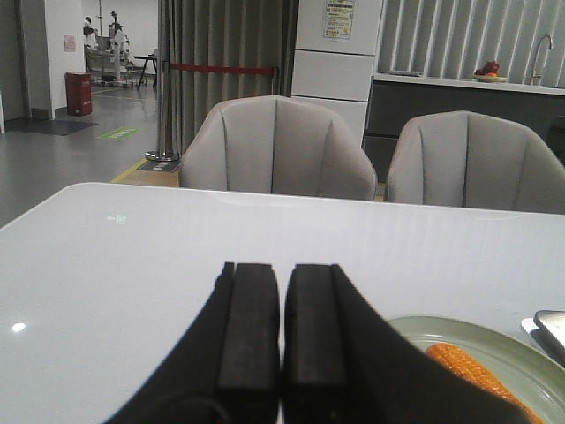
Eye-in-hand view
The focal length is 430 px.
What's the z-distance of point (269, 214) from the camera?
About 786 mm
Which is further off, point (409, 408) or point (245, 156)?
Point (245, 156)
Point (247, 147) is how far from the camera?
About 1132 mm
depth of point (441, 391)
About 66 mm
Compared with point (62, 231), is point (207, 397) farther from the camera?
No
